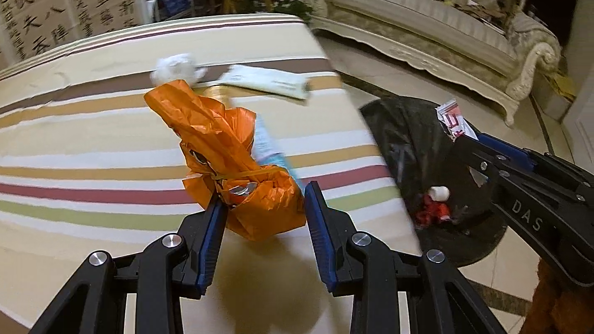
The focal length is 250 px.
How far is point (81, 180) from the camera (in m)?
0.169
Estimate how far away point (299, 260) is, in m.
0.135
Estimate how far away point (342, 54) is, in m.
1.556
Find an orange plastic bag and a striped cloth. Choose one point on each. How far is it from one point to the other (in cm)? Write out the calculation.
Orange plastic bag: pixel (217, 132), depth ~ 10.6 cm
Striped cloth: pixel (58, 165), depth ~ 17.7 cm
Difference across the image ~ 17.5 cm
Depth difference = 17.7 - 10.6 = 7.1 cm
Distance = sqrt(difference across the image**2 + depth difference**2) = sqrt(17.5**2 + 7.1**2) = 18.9 cm
